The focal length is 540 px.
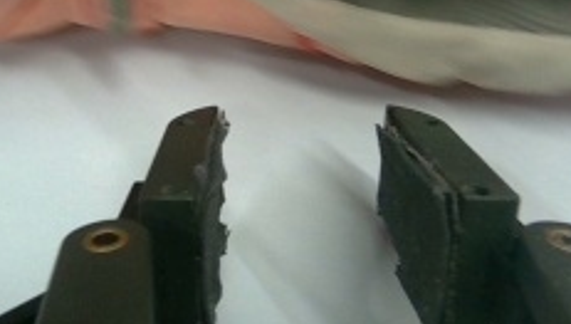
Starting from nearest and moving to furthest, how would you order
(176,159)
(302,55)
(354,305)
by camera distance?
(176,159)
(354,305)
(302,55)

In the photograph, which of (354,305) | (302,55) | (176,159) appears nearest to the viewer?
(176,159)

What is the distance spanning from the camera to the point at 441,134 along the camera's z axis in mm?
89

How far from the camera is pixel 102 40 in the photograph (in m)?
0.149

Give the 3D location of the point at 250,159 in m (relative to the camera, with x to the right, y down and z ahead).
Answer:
(-0.008, -0.001, 0.131)

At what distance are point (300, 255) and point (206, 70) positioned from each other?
0.056m

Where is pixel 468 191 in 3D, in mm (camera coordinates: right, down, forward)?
(24, 4, 73)

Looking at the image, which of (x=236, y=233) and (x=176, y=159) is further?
(x=236, y=233)

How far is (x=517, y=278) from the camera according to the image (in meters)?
0.071

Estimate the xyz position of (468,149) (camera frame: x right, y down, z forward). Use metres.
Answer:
(0.028, -0.002, 0.084)

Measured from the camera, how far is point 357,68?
0.466 feet

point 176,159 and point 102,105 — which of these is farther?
point 102,105

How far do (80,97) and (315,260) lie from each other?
0.248ft

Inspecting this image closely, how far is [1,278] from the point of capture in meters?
0.121

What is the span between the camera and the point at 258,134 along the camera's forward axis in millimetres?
133

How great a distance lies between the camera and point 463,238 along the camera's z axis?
7.3cm

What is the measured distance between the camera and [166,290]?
7.4 cm

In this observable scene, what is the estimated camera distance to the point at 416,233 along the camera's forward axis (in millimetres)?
84

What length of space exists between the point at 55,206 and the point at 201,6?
0.200ft

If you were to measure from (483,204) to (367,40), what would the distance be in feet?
0.204

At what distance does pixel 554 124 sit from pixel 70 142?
11.9 cm

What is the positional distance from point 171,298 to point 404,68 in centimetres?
7.9
